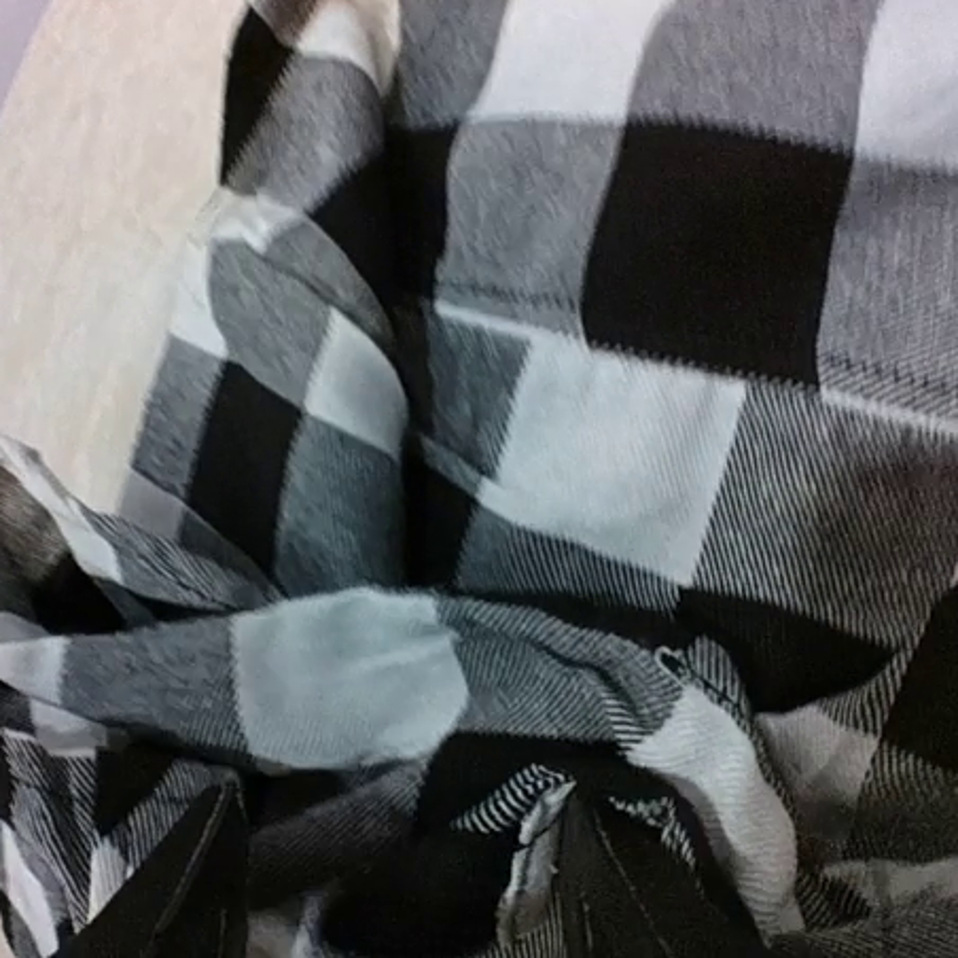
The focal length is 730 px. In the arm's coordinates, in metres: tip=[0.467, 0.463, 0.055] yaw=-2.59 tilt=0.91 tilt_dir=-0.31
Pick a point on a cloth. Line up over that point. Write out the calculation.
Cloth: at (581, 556)
Where the gripper would land: (444, 803)
Offset right in the picture ≈ 0.013 m
Offset up in the picture ≈ 0.039 m
Picture right, in the arm's axes = (cos(yaw), sin(yaw)) = (cos(-2.59), sin(-2.59)) = (-0.852, -0.524)
Picture up, in the arm's axes = (-sin(yaw), cos(yaw)) = (0.524, -0.852)
Move = offset right × picture right + offset up × picture up = 0.013 × (-0.852, -0.524) + 0.039 × (0.524, -0.852) = (0.009, -0.040) m
Target = tip + move = (0.467, 0.463) + (0.009, -0.040) = (0.476, 0.423) m
Length of the move = √(0.009² + (-0.040)²) = 0.041 m
Lined up already (within 0.02 m)? 0.041 ≥ 0.02, so no
